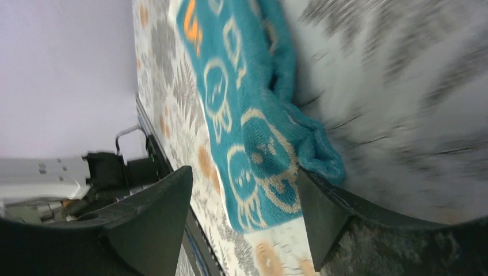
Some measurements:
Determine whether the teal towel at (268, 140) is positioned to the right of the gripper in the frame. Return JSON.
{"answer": true}

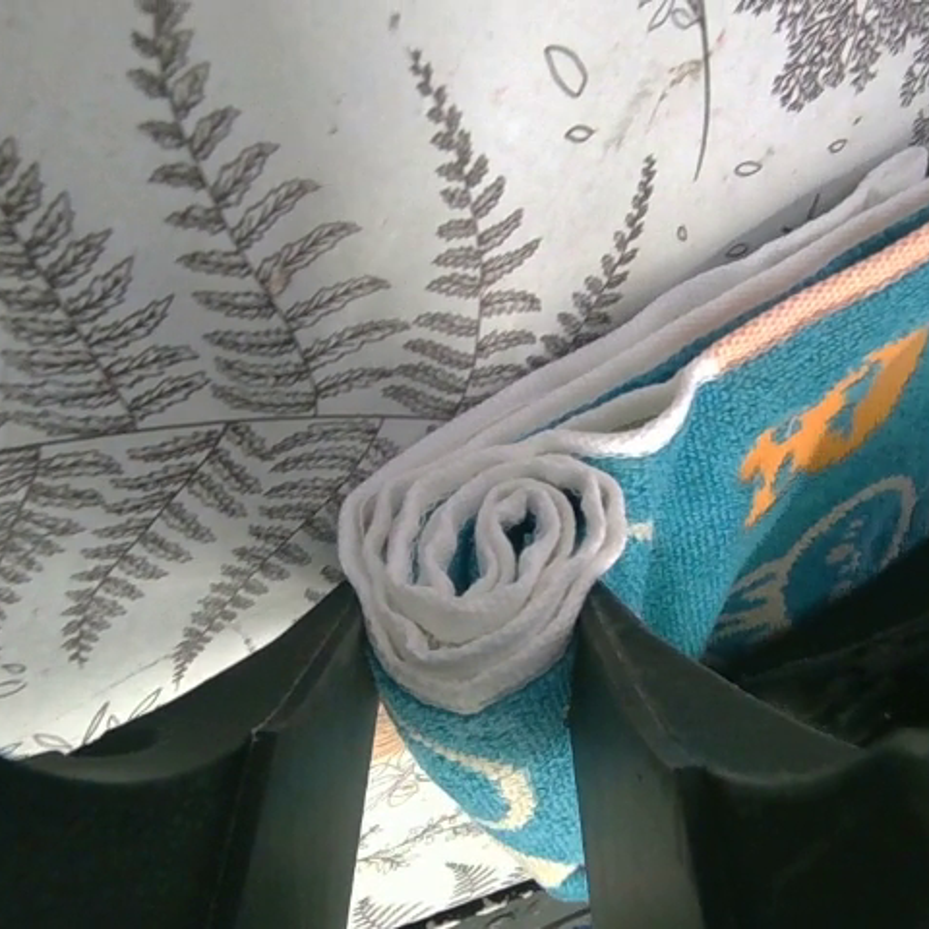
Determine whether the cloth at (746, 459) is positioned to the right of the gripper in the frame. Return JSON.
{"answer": true}

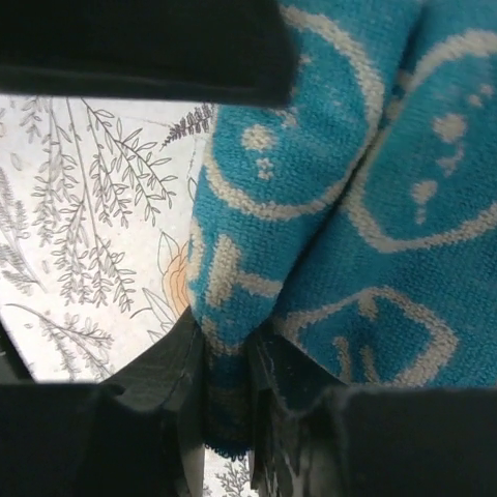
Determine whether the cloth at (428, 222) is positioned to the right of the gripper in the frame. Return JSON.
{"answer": true}

